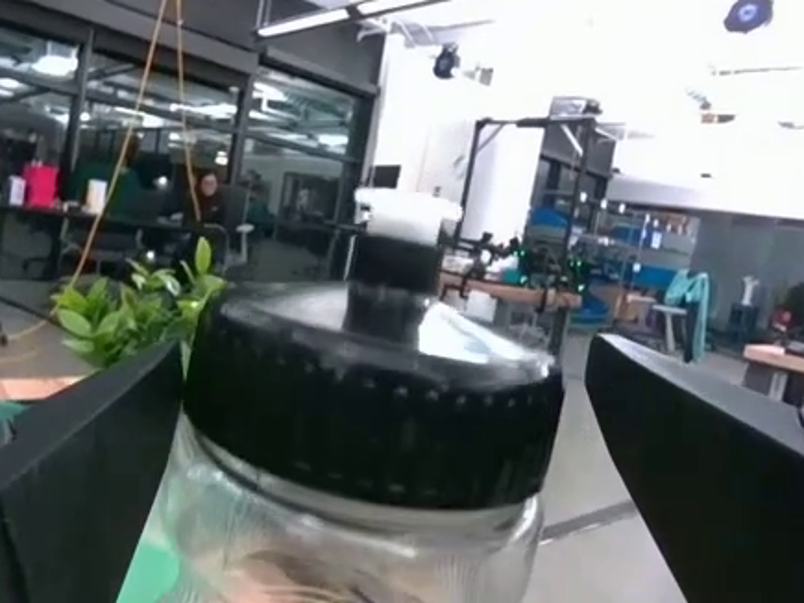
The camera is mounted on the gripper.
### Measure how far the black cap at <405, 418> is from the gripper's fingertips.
1.8 centimetres

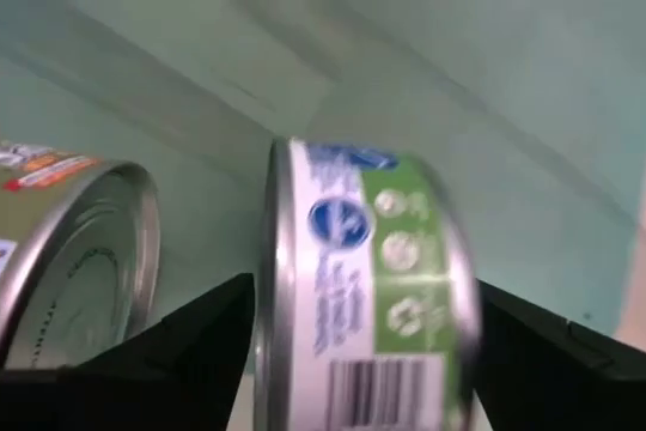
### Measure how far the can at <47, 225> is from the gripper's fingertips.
7.4 centimetres

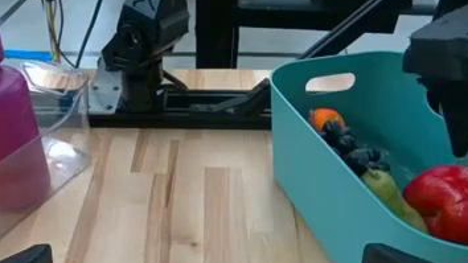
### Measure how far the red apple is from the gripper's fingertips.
34.4 centimetres

